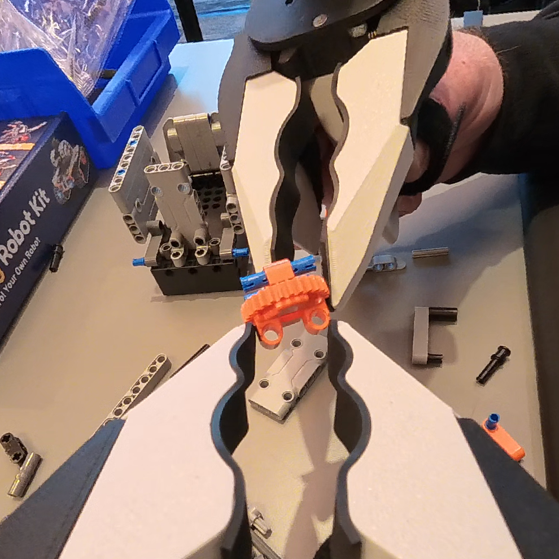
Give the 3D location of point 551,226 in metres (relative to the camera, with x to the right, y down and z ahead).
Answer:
(0.164, -0.027, 0.279)

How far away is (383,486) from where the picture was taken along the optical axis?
0.07 meters

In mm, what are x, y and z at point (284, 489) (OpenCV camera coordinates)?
(3, 106, 209)

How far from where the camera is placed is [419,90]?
16.8 centimetres

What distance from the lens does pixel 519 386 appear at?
22.8 cm

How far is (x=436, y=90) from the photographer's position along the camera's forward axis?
0.698 feet

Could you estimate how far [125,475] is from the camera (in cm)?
7.5

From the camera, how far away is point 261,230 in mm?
171

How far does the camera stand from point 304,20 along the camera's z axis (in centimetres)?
20.5

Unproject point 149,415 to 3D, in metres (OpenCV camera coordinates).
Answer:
(-0.027, 0.029, 0.091)

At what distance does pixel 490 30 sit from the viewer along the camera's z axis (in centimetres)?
27.5

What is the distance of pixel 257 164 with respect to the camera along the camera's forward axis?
7.33 inches
